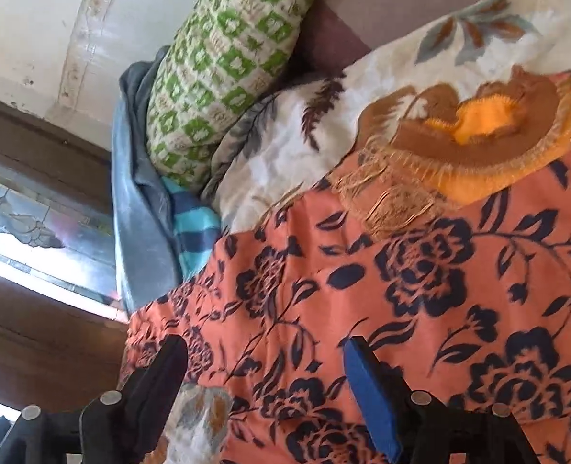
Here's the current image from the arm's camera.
Q: The surface at (247, 303) is how far from the camera?
A: Estimated at 27.6 centimeters.
Q: Depth reading at the surface at (272, 132)?
A: Around 42.5 centimeters.
Q: Which lies at the greater depth: the surface at (273, 265) or the surface at (476, 255)?
A: The surface at (273, 265) is more distant.
Q: Need depth of the surface at (77, 376) from the camera.
A: Estimated at 66.3 centimeters.
Q: Estimate the distance that separates the surface at (247, 303) and the surface at (63, 237).
A: Around 87.0 centimeters, point to point.
Q: For this photo, is the surface at (483, 235) or the surface at (63, 237) closer to the camera?
A: Should be the surface at (483, 235).
